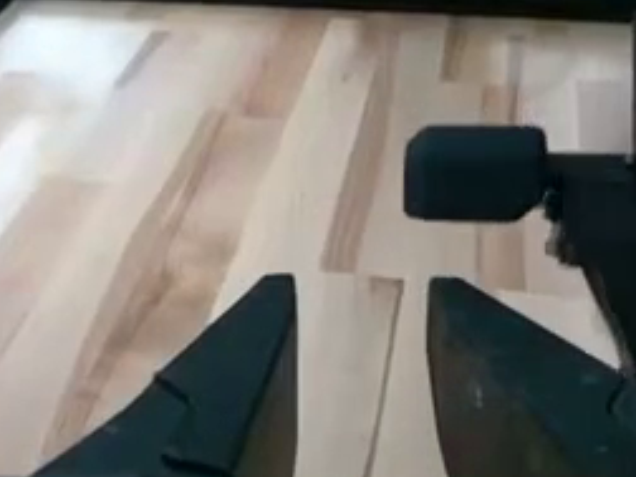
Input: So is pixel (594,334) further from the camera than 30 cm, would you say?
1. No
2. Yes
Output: 2
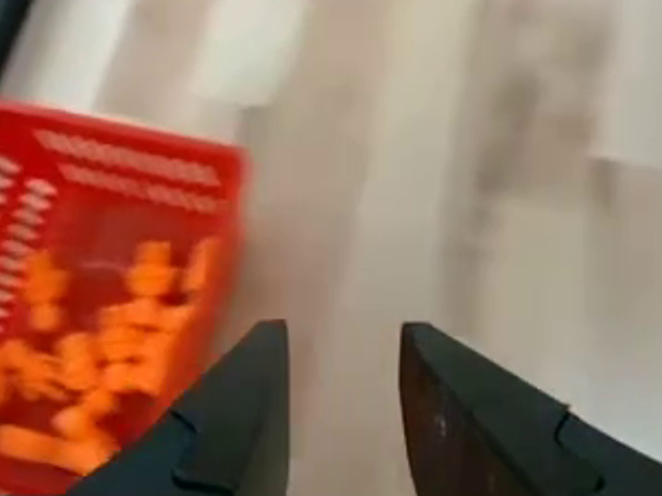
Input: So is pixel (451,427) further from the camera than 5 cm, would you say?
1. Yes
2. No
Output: 1
